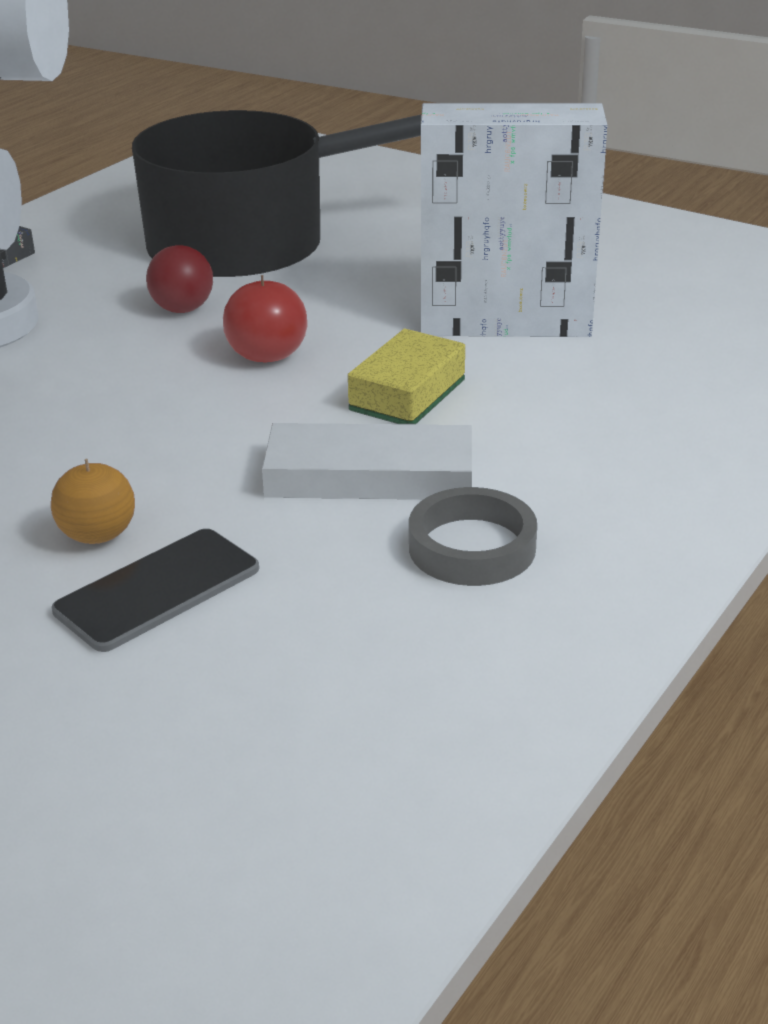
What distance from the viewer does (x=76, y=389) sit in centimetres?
130.1

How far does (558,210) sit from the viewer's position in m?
1.301

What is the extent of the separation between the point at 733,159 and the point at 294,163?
1192 millimetres

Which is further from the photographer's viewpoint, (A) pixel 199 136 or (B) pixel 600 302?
(A) pixel 199 136

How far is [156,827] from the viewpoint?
2.781ft

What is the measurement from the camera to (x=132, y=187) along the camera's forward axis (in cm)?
172.2

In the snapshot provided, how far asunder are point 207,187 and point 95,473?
1.579 feet

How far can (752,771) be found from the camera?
6.904ft

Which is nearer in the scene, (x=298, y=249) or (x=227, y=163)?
(x=298, y=249)

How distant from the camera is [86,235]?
160.0 cm

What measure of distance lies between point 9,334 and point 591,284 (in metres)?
0.561

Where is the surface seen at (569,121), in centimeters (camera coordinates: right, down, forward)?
(16.5, -34.8, 126.2)

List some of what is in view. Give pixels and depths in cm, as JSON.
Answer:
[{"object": "box", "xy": [510, 218], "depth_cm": 130.8}, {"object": "phone", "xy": [154, 589], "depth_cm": 103.1}]

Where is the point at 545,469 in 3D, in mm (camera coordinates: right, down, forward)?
(134, -35, 1174)

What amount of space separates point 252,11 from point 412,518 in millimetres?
4223

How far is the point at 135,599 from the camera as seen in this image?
1.022 meters

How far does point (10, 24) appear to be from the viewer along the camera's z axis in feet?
3.465

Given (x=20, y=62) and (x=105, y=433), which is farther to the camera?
(x=105, y=433)
